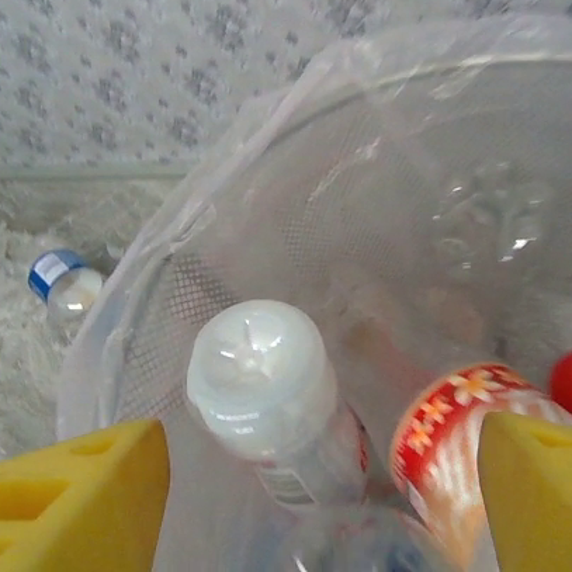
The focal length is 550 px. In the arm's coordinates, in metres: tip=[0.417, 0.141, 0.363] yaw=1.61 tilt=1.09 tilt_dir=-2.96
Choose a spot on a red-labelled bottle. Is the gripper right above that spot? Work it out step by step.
Red-labelled bottle: at (458, 439)
Going straight down, the gripper lands at: (416, 532)
Gap right in the image ≈ 0.019 m
Gap up in the image ≈ 0.022 m
Image right, in the arm's axes = (cos(yaw), sin(yaw)) = (cos(1.61), sin(1.61)) = (-0.039, 0.999)
Image up, in the arm's axes = (-sin(yaw), cos(yaw)) = (-0.999, -0.039)
Move = gap right × image right + gap up × image up = 0.019 × (-0.039, 0.999) + 0.022 × (-0.999, -0.039) = (-0.023, 0.018) m
New position = tip + move = (0.417, 0.141) + (-0.023, 0.018) = (0.394, 0.159) m
Length of the move = √((-0.023)² + 0.018²) = 0.029 m
Lined up (within 0.02 m)? 0.029 ≥ 0.02, so no
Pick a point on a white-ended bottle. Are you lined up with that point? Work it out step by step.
White-ended bottle: at (259, 381)
Going straight down, the gripper lands at: (416, 532)
Gap right in the image ≈ -0.047 m
Gap up in the image ≈ 0.047 m
Image right, in the arm's axes = (cos(yaw), sin(yaw)) = (cos(1.61), sin(1.61)) = (-0.039, 0.999)
Image up, in the arm's axes = (-sin(yaw), cos(yaw)) = (-0.999, -0.039)
Move = gap right × image right + gap up × image up = -0.047 × (-0.039, 0.999) + 0.047 × (-0.999, -0.039) = (-0.045, -0.049) m
New position = tip + move = (0.417, 0.141) + (-0.045, -0.049) = (0.372, 0.092) m
Length of the move = √((-0.045)² + (-0.049)²) = 0.067 m
Lined up (within 0.02 m)? 0.067 ≥ 0.02, so no
